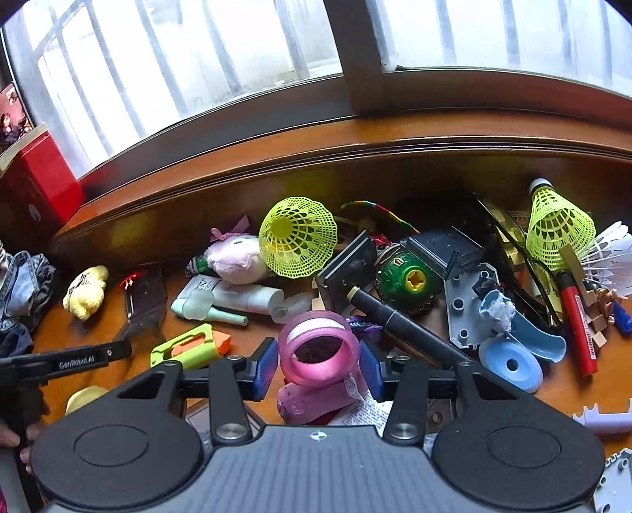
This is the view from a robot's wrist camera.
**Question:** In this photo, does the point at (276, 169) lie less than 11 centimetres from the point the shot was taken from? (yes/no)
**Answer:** No

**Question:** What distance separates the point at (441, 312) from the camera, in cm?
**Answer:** 21.1 centimetres

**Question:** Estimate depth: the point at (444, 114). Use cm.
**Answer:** 25.5 centimetres

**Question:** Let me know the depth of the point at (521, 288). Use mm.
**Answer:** 184 millimetres

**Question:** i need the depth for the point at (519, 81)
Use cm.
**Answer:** 22.0 centimetres

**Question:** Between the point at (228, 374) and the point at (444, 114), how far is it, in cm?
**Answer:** 30.8 centimetres

